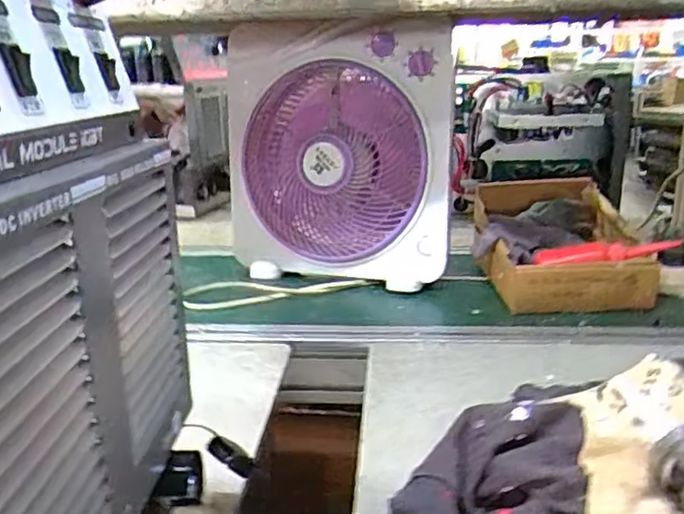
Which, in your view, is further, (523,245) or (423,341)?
(523,245)

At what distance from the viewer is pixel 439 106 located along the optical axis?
80.1 centimetres

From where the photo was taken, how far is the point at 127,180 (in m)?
0.32

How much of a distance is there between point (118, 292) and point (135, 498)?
104mm

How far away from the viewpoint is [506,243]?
818 mm

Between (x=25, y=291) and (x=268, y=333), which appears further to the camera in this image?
(x=268, y=333)

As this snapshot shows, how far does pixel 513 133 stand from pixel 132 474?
3.388ft

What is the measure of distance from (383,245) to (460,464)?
46.3cm

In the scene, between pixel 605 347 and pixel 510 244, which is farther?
pixel 510 244

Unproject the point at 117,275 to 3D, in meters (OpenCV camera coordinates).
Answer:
(-0.109, 0.009, 0.313)

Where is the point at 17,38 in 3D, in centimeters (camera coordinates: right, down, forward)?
(-13.5, -9.1, 26.8)

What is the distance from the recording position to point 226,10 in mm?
674

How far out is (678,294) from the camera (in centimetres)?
82.1

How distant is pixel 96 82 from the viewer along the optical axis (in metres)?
0.33

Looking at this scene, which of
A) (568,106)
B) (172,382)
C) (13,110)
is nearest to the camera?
(13,110)

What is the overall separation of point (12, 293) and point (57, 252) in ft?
0.12

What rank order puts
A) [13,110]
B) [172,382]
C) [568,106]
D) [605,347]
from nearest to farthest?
1. [13,110]
2. [172,382]
3. [605,347]
4. [568,106]

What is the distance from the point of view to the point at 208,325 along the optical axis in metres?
0.77

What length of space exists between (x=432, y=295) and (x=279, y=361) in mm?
267

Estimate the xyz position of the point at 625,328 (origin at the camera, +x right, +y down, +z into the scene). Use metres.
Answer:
(0.318, 0.080, 0.720)

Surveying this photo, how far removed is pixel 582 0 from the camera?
657 mm

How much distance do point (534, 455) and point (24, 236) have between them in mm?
336

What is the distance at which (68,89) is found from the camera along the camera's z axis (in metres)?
0.30
